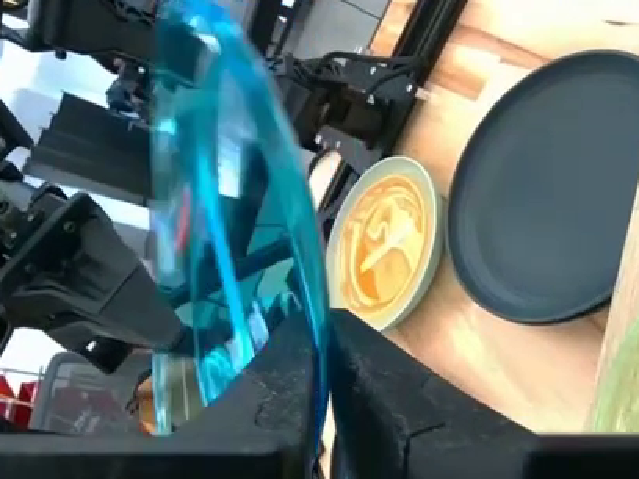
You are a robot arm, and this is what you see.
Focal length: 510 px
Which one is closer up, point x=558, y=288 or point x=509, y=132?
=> Point x=558, y=288.
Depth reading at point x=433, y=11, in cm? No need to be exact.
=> Approx. 61 centimeters.
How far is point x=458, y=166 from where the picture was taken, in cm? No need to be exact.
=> Approx. 46 centimeters.
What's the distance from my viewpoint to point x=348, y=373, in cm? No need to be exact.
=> Approx. 8 centimeters.
